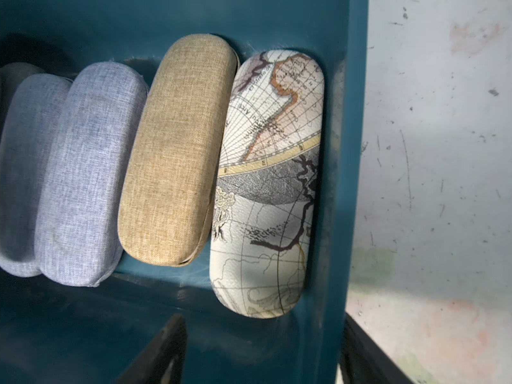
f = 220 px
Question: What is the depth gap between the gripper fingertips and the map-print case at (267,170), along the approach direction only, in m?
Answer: It's 0.058 meters.

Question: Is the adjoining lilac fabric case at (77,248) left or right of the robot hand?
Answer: That's left.

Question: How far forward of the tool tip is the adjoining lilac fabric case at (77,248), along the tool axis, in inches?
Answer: Approximately 2.3 inches.

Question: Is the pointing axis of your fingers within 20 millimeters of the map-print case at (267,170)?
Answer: nope

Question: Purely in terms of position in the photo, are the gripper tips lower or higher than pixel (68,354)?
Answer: In the photo, the gripper tips appear higher than pixel (68,354).

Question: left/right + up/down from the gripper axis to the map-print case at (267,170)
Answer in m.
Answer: Move 0.008 meters right and 0.044 meters up.

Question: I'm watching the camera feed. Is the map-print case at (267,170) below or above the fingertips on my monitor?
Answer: The map-print case at (267,170) appears above the fingertips in the image.

